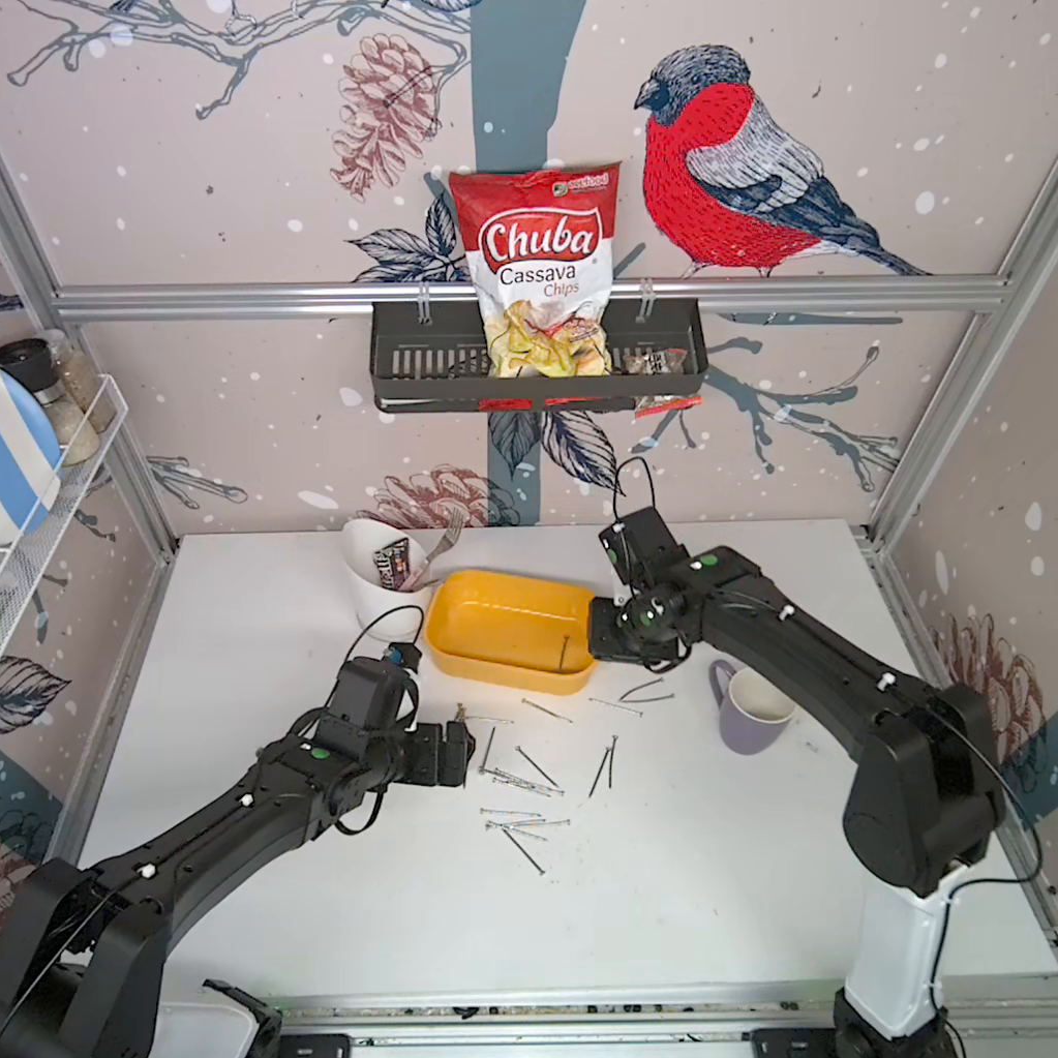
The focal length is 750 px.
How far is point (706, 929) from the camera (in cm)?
84.7
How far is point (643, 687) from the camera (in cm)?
104.6
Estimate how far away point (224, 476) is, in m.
1.206
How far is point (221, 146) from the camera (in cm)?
83.8
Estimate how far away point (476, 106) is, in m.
0.819
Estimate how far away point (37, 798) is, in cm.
95.0
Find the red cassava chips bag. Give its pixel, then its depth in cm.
(539, 238), 81.3 cm
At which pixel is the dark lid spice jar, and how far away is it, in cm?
(32, 360), 80.9 cm
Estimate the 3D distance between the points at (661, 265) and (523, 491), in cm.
40.5
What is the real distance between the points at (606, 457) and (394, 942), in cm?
75.8
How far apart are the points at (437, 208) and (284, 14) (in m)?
0.237
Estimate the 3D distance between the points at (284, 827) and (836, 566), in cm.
99.8
